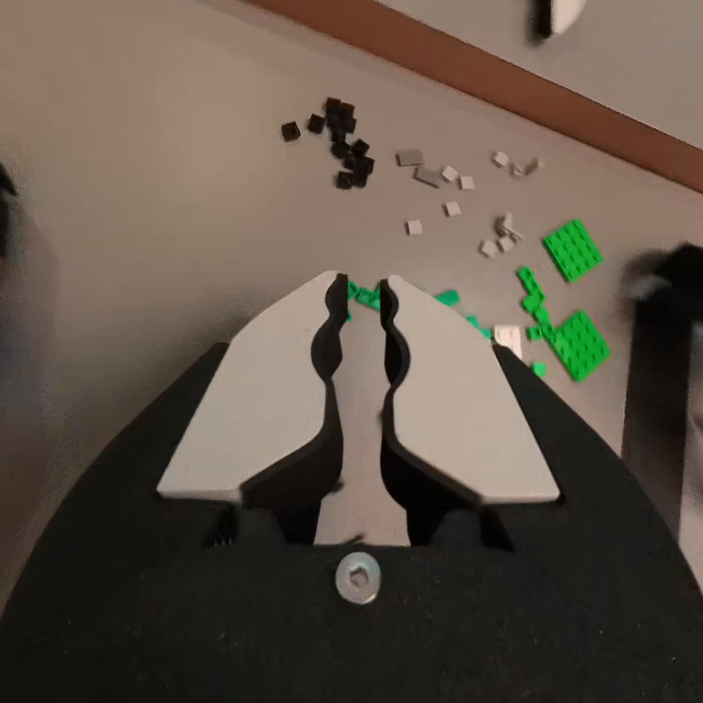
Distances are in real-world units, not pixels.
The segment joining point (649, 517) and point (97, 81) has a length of 10.5 inches.
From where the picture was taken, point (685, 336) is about 10.1 inches away.
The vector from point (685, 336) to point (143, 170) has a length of 13.6 inches.
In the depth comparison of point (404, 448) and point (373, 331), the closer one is point (404, 448).
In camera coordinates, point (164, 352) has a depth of 7.4 inches.
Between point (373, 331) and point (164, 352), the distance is 4.0 inches.
